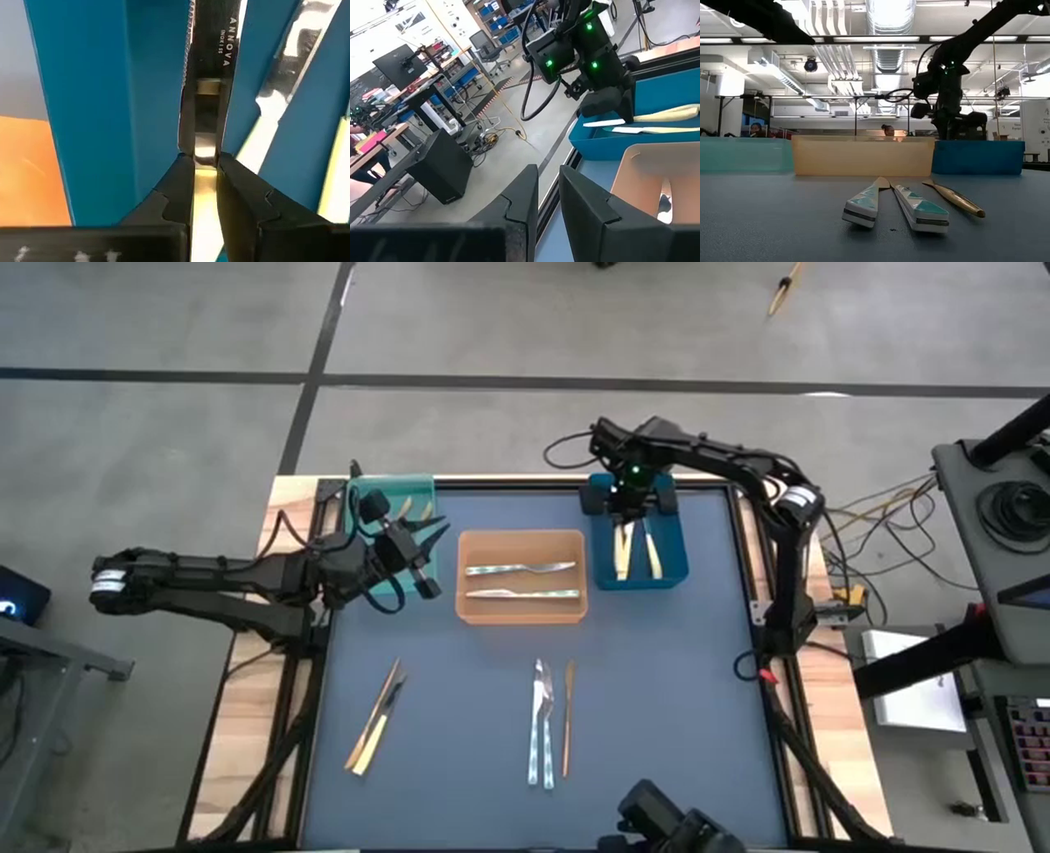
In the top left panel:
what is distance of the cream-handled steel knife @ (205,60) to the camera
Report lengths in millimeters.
85

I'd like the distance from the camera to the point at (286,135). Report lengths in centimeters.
16.4

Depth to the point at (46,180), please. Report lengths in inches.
8.3

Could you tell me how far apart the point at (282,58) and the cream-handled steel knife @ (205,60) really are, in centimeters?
7.4

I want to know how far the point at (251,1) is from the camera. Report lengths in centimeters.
13.3

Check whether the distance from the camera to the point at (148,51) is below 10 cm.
no

